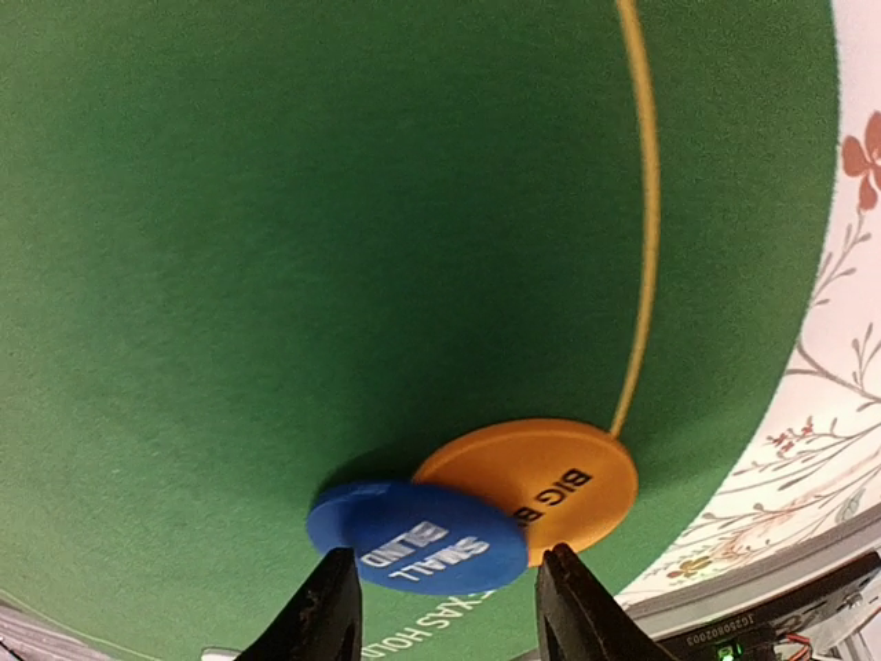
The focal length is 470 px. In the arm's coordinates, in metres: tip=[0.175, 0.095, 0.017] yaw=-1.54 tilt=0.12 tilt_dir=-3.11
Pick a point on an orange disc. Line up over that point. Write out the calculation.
Orange disc: at (560, 475)
Where the gripper would land: (449, 567)
Offset right in the picture ≈ 0.022 m
Offset up in the picture ≈ 0.023 m
Picture right, in the arm's axes = (cos(yaw), sin(yaw)) = (cos(-1.54), sin(-1.54)) = (0.031, -1.000)
Picture up, in the arm's axes = (-sin(yaw), cos(yaw)) = (1.000, 0.031)
Move = offset right * picture right + offset up * picture up = 0.022 * (0.031, -1.000) + 0.023 * (1.000, 0.031) = (0.024, -0.021) m
Goal = tip + move = (0.175, 0.095) + (0.024, -0.021) = (0.199, 0.074) m
Length of the move = sqrt(0.024^2 + (-0.021)^2) = 0.032 m
Already lined up (within 0.02 m)? 0.032 >= 0.02, so no
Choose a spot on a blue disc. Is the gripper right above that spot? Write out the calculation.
Blue disc: at (420, 537)
Where the gripper would land: (449, 567)
Offset right in the picture ≈ -0.006 m
Offset up in the picture ≈ 0.012 m
Picture right, in the arm's axes = (cos(yaw), sin(yaw)) = (cos(-1.54), sin(-1.54)) = (0.031, -1.000)
Picture up, in the arm's axes = (-sin(yaw), cos(yaw)) = (1.000, 0.031)
Move = offset right * picture right + offset up * picture up = -0.006 * (0.031, -1.000) + 0.012 * (1.000, 0.031) = (0.012, 0.006) m
Goal = tip + move = (0.175, 0.095) + (0.012, 0.006) = (0.187, 0.101) m
Length of the move = sqrt(0.012^2 + 0.006^2) = 0.013 m
Lined up (within 0.02 m)? 0.013 < 0.02, so yes
